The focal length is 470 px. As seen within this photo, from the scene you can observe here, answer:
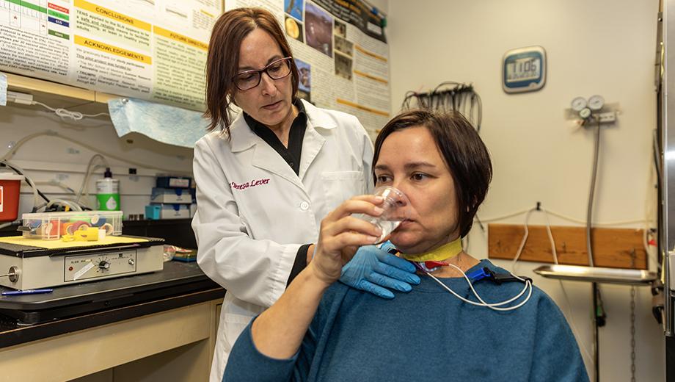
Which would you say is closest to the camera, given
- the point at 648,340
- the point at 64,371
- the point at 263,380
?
the point at 263,380

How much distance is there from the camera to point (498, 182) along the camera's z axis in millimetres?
2941

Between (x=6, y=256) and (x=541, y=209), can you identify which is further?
(x=541, y=209)

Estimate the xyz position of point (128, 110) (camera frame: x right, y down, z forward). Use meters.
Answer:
(-0.81, -0.31, 1.82)

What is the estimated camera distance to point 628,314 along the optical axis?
2.53 metres

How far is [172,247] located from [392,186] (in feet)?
4.54

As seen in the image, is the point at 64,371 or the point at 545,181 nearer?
the point at 64,371

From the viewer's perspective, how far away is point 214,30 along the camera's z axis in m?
1.35

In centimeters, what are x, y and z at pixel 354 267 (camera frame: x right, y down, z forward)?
(4, 17, 102)

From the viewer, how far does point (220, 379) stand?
142 cm

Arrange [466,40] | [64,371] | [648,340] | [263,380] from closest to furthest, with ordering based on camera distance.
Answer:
[263,380]
[64,371]
[648,340]
[466,40]

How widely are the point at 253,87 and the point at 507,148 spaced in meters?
2.05

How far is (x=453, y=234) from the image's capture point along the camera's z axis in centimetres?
106

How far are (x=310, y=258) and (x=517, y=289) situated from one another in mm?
510

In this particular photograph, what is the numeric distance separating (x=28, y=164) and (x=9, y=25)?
577 millimetres

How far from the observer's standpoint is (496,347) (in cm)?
89

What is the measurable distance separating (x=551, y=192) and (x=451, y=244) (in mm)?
1969

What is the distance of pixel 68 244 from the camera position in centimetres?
147

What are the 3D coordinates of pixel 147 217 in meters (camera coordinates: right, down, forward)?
(-0.90, 0.12, 2.23)

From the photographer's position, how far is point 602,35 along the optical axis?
2.62 meters

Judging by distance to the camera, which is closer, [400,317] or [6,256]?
[400,317]

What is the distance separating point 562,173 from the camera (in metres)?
2.73

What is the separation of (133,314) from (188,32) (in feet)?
3.94
